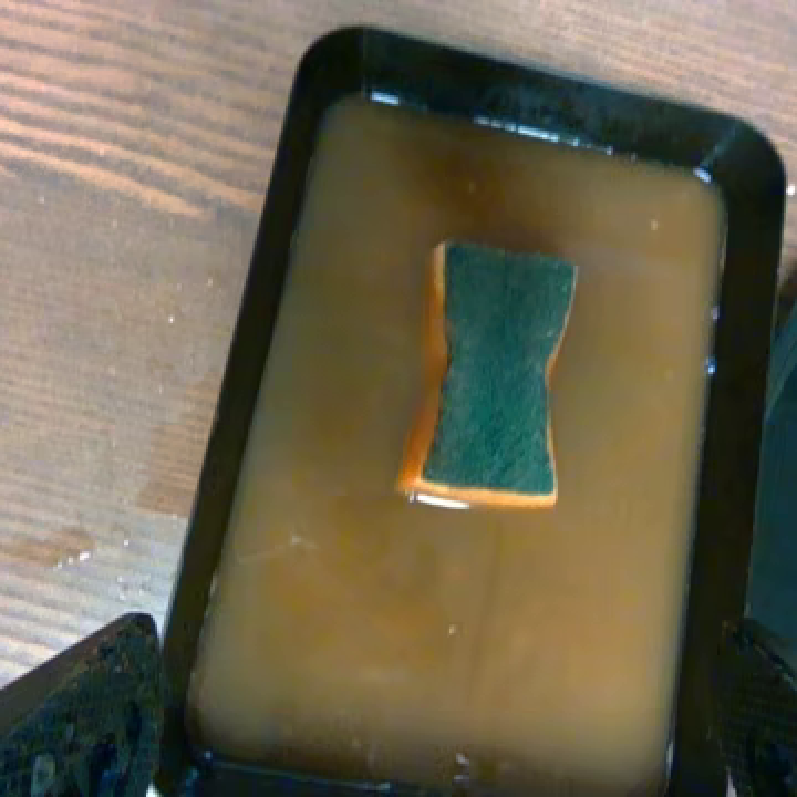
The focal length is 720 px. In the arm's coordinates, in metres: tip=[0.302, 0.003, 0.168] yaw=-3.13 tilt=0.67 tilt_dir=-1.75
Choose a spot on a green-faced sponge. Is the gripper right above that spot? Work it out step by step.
Green-faced sponge: pixel (481, 461)
Where the gripper would land: (368, 582)
Offset right in the picture ≈ 0.036 m
Offset up in the picture ≈ 0.042 m
Picture right, in the arm's axes = (cos(yaw), sin(yaw)) = (cos(-3.13), sin(-3.13)) = (-1.000, -0.012)
Picture up, in the arm's axes = (-sin(yaw), cos(yaw)) = (0.012, -1.000)
Move = offset right × picture right + offset up × picture up = 0.036 × (-1.000, -0.012) + 0.042 × (0.012, -1.000) = (-0.035, -0.042) m
New position = tip + move = (0.302, 0.003) + (-0.035, -0.042) = (0.267, -0.039) m
Length of the move = √((-0.035)² + (-0.042)²) = 0.055 m
Lined up (within 0.02 m)? 0.055 ≥ 0.02, so no
